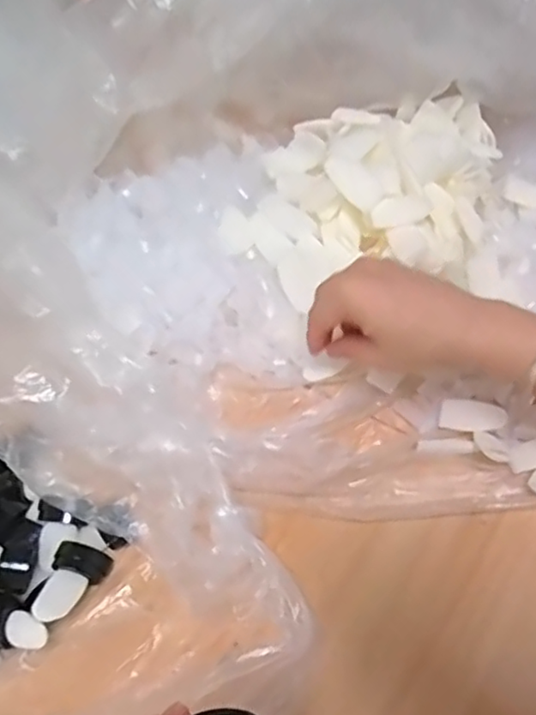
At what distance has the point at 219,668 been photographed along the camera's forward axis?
0.362 meters

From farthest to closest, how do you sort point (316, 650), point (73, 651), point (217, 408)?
point (217, 408) > point (73, 651) > point (316, 650)

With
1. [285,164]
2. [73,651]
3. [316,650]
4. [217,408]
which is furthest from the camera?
[285,164]

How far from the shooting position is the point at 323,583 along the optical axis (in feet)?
1.223

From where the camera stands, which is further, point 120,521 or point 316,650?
point 120,521

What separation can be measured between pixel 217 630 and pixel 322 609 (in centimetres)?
7.1

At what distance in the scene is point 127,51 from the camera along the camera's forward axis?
0.511m

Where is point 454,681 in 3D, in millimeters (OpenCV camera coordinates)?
(110, 194, 321)

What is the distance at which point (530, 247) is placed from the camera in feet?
1.575

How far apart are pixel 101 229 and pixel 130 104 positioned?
0.098m

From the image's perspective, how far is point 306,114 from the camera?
2.038 feet

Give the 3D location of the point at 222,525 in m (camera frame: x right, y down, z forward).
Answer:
(-0.024, 0.109, 0.386)

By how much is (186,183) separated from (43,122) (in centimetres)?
11.0

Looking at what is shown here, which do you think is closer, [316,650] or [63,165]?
[316,650]

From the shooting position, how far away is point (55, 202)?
569 mm

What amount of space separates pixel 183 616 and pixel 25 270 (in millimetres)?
245

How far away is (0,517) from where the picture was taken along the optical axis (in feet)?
1.469

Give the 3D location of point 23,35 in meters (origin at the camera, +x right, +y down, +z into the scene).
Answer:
(-0.169, -0.231, 0.566)

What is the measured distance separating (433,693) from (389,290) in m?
0.240

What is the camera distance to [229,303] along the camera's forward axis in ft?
1.662

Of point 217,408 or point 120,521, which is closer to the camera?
point 120,521

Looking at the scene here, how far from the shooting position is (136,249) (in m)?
0.525

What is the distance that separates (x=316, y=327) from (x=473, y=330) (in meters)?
0.106
